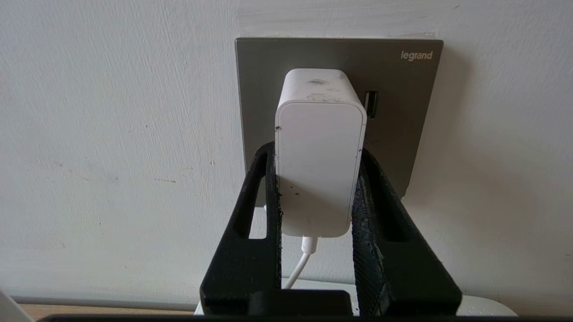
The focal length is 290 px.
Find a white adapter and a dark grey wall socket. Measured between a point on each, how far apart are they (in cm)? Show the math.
White adapter: pixel (319, 152), depth ≈ 10.0 cm
Dark grey wall socket: pixel (403, 111), depth ≈ 13.6 cm
Gap in the image plane ≈ 4.8 cm
Depth gap = 13.6 - 10.0 = 3.6 cm
Total distance = √(gap in the image plane² + depth gap²) = √(4.8² + 3.6²) = 6.0 cm
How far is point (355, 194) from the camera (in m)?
0.11
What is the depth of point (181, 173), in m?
0.17
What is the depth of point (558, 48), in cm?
12.5
